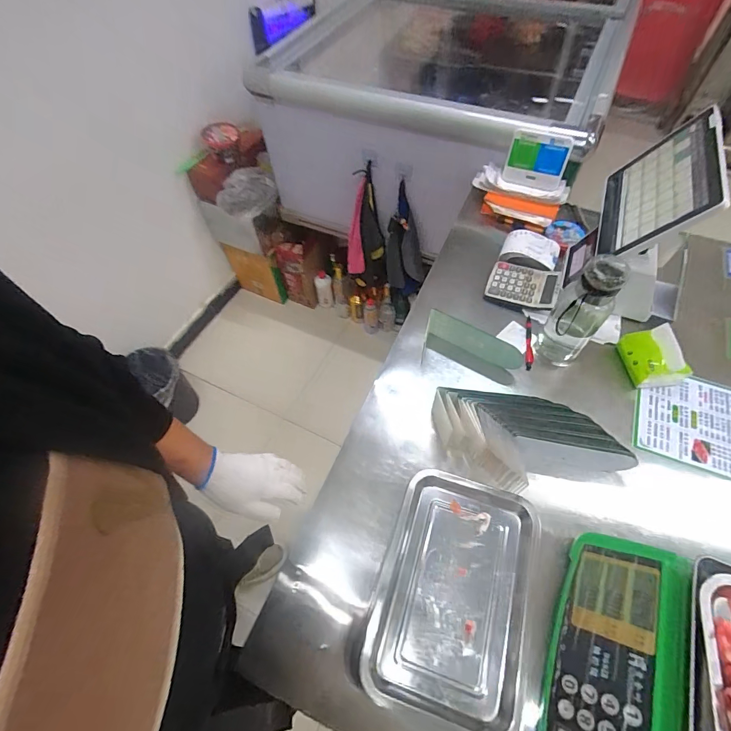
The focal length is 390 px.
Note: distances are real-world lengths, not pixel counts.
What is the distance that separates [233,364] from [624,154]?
5.372 feet

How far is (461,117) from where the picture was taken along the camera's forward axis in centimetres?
96.7

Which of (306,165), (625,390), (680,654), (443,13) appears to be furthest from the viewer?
(443,13)

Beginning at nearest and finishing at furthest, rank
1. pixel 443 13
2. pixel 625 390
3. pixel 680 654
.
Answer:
1. pixel 680 654
2. pixel 625 390
3. pixel 443 13

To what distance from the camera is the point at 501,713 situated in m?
0.49

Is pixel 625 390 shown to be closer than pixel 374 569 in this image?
No

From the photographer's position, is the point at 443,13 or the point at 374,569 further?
the point at 443,13

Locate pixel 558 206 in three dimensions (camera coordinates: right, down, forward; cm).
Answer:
(48.2, -39.8, 95.3)

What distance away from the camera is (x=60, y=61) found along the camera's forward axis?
1178mm

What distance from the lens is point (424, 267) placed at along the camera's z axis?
1395 millimetres

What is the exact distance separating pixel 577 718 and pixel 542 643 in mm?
90

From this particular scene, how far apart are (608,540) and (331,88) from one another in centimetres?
124.2

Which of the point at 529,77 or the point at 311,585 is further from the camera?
the point at 529,77

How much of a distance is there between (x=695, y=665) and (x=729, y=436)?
1.390ft

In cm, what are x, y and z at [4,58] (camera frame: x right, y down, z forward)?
(-106.5, -91.0, 116.6)

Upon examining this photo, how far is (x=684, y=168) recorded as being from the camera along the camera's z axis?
0.61 metres

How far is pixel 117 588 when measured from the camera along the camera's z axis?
0.24 metres

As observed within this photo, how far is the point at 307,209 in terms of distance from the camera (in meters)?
1.44

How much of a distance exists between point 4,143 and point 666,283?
6.590ft

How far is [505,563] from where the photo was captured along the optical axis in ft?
1.88

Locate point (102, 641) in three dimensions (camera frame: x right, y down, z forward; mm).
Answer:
(-149, 156, 225)

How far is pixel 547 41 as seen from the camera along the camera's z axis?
157.5 cm

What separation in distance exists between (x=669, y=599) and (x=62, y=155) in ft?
6.49
